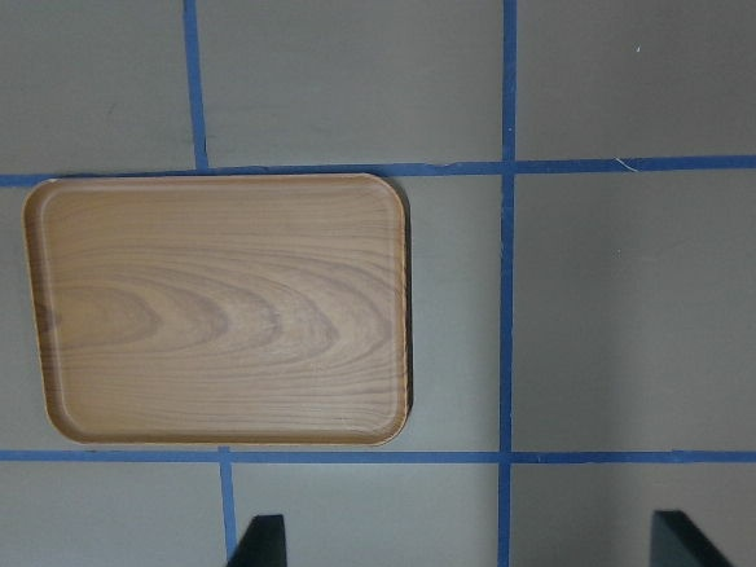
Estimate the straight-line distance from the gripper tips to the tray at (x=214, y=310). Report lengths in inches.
15.4 inches from the fingertips.
